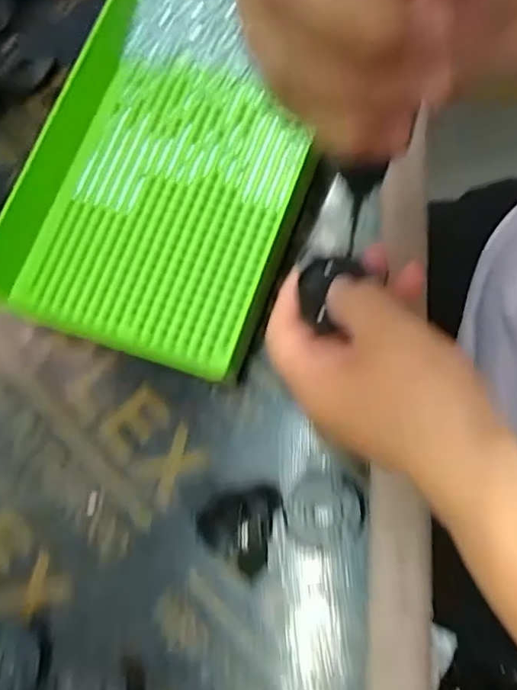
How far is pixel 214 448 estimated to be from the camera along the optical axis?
302mm

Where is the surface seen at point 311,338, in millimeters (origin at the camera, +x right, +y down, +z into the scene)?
(26, -3, 255)

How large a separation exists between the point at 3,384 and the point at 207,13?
25.7 centimetres

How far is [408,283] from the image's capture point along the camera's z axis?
277mm

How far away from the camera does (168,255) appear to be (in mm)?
320

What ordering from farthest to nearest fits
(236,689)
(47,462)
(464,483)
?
1. (47,462)
2. (236,689)
3. (464,483)

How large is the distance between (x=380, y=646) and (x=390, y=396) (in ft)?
0.45

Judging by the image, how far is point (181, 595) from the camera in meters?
0.28

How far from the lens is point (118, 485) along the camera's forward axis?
303 mm

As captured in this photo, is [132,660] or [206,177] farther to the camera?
[206,177]

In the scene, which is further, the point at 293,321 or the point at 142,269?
the point at 142,269

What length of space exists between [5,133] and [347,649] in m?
0.37

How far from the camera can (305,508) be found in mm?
281

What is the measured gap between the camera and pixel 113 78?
0.36 metres

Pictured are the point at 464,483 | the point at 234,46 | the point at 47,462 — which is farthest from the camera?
the point at 234,46

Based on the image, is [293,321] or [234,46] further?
[234,46]

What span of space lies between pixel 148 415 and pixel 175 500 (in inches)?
1.95

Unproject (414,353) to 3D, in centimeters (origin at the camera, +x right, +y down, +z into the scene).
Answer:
(6.6, 0.4, 22.1)

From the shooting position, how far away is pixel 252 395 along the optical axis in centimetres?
30.5

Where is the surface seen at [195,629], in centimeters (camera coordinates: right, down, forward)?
(-3.1, 14.7, 27.7)

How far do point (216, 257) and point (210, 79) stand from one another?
0.388 feet

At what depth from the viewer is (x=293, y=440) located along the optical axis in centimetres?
29.1

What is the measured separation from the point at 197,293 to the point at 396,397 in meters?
0.14
